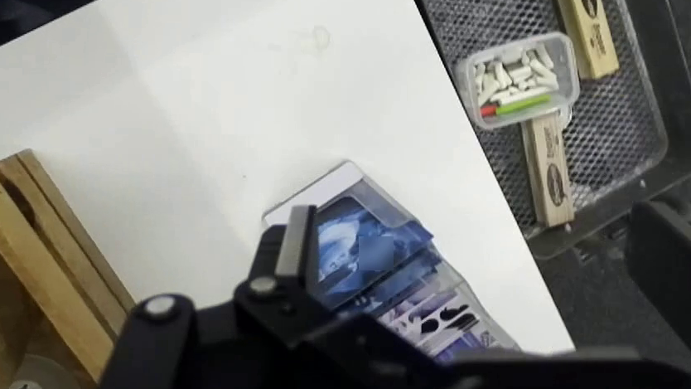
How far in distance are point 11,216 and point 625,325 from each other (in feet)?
5.27

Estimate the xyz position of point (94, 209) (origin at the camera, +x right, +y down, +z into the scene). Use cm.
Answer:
(-22.7, 1.3, 52.3)

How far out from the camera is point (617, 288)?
1566 millimetres

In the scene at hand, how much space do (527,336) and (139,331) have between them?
2.060ft

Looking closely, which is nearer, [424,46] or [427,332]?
[427,332]

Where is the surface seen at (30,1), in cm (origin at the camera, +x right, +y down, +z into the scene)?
(-27.8, -17.1, 49.7)

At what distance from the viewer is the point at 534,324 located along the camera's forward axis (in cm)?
66.3

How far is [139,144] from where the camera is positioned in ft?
1.71

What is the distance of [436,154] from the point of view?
0.59m

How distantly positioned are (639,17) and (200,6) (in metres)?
0.53

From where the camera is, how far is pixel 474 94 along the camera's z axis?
0.64m

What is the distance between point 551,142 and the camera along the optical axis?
0.68m

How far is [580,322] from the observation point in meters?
1.56

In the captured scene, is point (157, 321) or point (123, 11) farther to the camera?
point (123, 11)

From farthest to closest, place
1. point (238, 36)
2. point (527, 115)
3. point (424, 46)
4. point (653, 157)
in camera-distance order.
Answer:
point (653, 157), point (527, 115), point (424, 46), point (238, 36)

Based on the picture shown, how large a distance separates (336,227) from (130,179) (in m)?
0.20

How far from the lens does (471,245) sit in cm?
62.2

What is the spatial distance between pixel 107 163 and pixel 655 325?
1606 mm

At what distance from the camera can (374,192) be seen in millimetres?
502

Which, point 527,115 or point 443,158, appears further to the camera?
point 527,115

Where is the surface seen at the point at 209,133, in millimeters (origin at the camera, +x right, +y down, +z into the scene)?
(-127, -57, 531)

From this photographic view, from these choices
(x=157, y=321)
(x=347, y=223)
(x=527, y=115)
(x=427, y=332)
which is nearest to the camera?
(x=157, y=321)

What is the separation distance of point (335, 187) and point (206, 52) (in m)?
0.18
